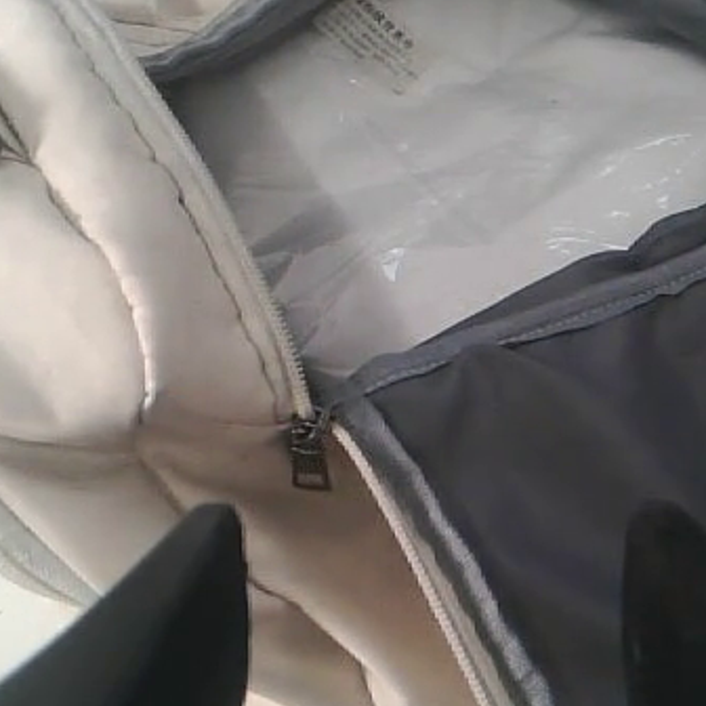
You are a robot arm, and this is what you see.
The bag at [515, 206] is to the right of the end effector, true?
Yes.

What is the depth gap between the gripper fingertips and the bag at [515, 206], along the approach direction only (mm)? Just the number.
306

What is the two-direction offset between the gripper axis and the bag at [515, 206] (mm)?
37 to the right / 39 down

